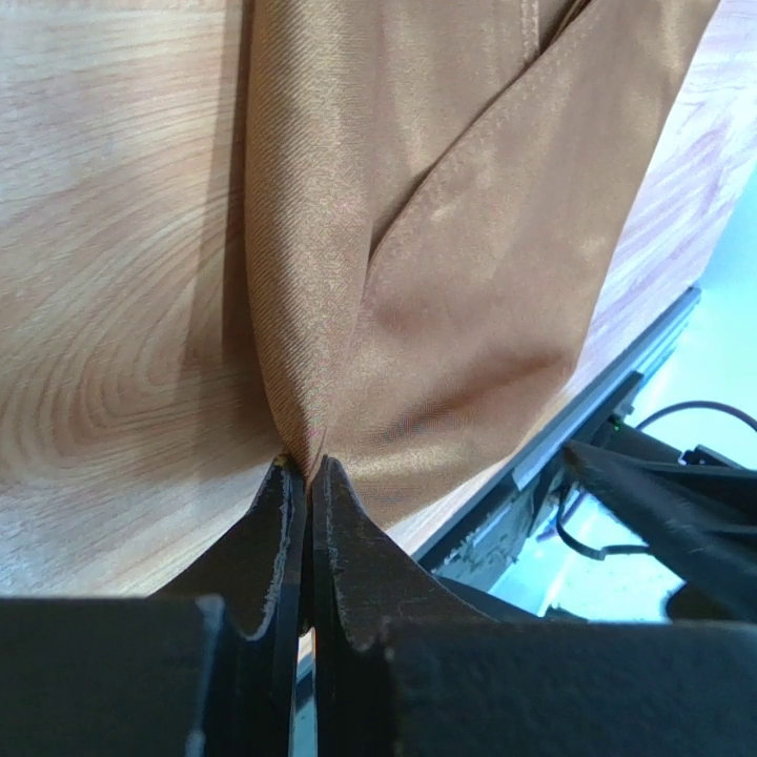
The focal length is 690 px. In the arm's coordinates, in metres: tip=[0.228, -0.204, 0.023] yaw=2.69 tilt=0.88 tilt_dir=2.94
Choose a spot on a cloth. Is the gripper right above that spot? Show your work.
Cloth: at (451, 237)
Where the gripper would land: (244, 430)
Error right in the image ≈ 0.071 m
Error up in the image ≈ 0.025 m
Image right, in the arm's axes = (cos(yaw), sin(yaw)) = (cos(2.69), sin(2.69)) = (-0.900, 0.436)
Image up, in the arm's axes = (-sin(yaw), cos(yaw)) = (-0.436, -0.900)
Move = error right × image right + error up × image up = 0.071 × (-0.900, 0.436) + 0.025 × (-0.436, -0.900) = (-0.075, 0.008) m
Goal = tip + move = (0.228, -0.204) + (-0.075, 0.008) = (0.153, -0.196) m
Distance to move = √((-0.075)² + 0.008²) = 0.075 m
Lined up (within 0.02 m)? 0.075 ≥ 0.02, so no
